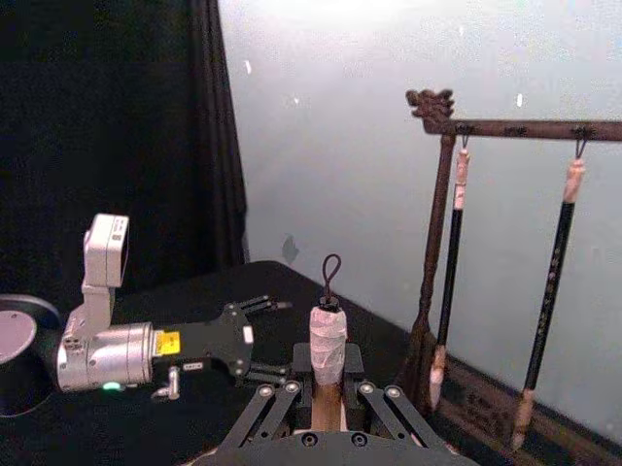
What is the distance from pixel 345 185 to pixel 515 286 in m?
0.323

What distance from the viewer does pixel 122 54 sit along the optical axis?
0.806 m

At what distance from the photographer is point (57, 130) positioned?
2.495ft

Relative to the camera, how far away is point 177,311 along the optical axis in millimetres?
726

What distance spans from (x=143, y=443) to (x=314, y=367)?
39.6cm

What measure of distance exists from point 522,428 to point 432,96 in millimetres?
291

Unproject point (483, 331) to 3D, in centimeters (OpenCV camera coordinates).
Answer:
(24.0, 13.5, 52.3)

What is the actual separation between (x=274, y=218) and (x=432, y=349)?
1.912 ft

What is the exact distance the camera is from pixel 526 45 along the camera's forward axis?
40.8cm

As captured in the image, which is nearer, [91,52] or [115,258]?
[115,258]

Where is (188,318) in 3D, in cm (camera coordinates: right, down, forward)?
(-22.0, 15.6, 69.5)

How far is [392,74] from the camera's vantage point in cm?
55.2

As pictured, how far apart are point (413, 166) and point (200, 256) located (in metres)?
0.650

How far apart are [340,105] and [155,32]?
491 mm

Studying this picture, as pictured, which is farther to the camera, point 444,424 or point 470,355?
point 470,355

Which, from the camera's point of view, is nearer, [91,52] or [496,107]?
[496,107]

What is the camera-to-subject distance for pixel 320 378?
14.1cm

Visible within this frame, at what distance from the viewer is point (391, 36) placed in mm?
540

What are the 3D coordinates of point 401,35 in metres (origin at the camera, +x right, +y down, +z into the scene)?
(0.128, -0.274, 0.525)

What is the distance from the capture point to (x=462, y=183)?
32.0cm

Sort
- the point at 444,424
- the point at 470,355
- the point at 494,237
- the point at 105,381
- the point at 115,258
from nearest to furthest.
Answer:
1. the point at 115,258
2. the point at 105,381
3. the point at 444,424
4. the point at 494,237
5. the point at 470,355

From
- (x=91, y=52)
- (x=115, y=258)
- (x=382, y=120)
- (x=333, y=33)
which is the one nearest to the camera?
(x=115, y=258)

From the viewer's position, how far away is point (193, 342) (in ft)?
1.231
